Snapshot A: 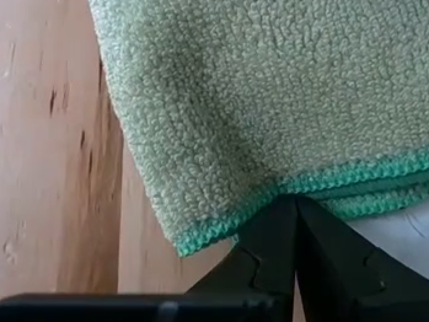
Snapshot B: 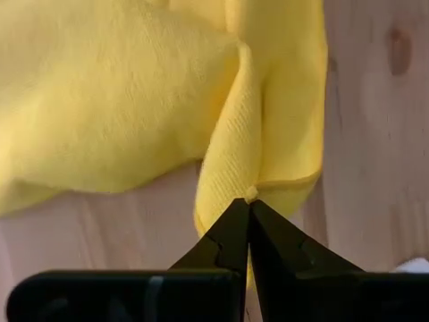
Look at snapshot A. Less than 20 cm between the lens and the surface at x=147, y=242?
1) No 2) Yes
2

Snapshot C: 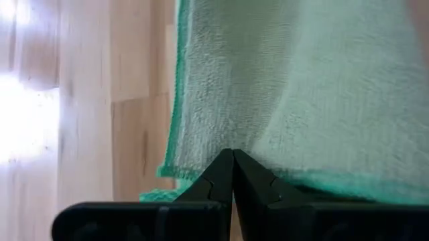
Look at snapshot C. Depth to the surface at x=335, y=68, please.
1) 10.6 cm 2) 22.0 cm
1

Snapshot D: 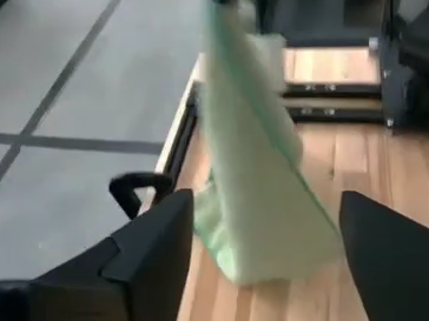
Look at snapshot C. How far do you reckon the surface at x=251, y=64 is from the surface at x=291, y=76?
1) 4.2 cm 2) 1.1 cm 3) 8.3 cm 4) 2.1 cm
4

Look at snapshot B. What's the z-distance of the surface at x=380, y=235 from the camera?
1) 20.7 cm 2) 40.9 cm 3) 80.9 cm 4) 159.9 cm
1

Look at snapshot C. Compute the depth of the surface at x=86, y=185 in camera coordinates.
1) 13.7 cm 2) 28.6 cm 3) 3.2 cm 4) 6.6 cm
1

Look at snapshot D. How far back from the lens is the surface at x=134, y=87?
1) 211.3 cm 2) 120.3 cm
1

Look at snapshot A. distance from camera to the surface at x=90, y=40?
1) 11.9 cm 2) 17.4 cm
1

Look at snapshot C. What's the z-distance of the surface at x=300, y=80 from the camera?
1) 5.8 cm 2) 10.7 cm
2

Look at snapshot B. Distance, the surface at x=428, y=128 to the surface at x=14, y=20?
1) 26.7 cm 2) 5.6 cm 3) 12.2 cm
1

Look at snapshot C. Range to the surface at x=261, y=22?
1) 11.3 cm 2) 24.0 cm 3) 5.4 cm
1

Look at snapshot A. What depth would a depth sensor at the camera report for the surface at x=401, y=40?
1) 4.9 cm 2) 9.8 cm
2

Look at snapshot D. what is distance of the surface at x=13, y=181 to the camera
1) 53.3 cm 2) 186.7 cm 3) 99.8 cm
2

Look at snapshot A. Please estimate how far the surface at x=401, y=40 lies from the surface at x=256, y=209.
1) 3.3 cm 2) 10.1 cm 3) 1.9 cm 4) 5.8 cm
4

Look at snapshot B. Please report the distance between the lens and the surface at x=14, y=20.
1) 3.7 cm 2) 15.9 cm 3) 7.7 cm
2

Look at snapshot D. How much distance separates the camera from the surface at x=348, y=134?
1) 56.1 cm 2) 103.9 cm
1

